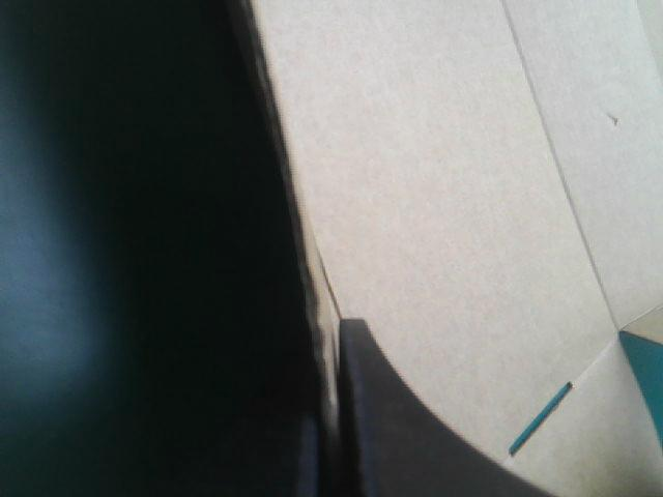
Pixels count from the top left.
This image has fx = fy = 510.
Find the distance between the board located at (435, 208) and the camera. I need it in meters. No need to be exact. 0.23
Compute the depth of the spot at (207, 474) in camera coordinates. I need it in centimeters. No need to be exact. 6
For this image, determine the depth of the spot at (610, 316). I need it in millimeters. 302
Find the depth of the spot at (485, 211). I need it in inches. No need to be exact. 10
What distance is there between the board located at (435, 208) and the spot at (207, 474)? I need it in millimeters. 184
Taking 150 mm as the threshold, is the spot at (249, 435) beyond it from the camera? No
